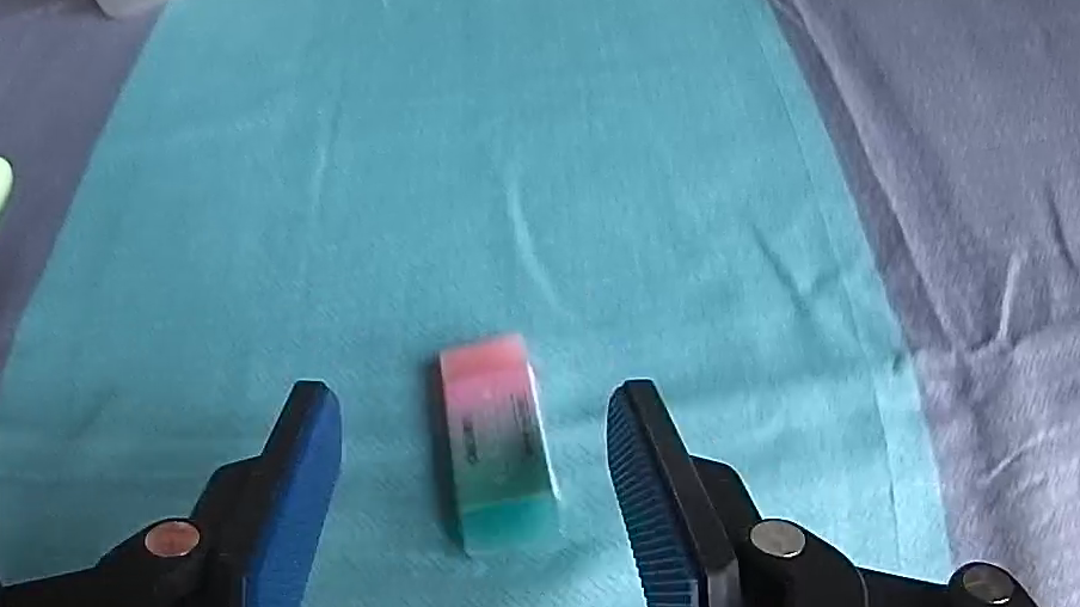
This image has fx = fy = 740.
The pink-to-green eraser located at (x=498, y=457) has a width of 1.9 centimetres.
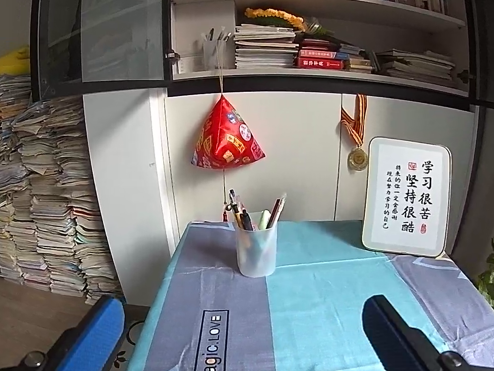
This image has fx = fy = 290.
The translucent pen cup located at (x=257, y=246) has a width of 6.7 centimetres.
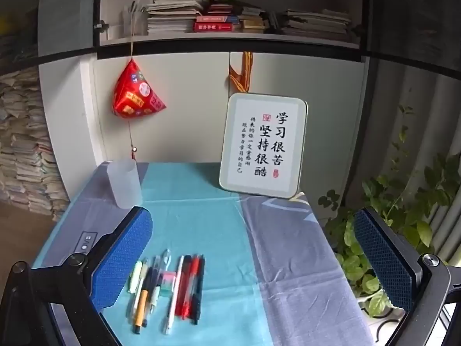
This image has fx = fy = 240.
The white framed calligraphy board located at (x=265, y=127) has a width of 19.0 centimetres.
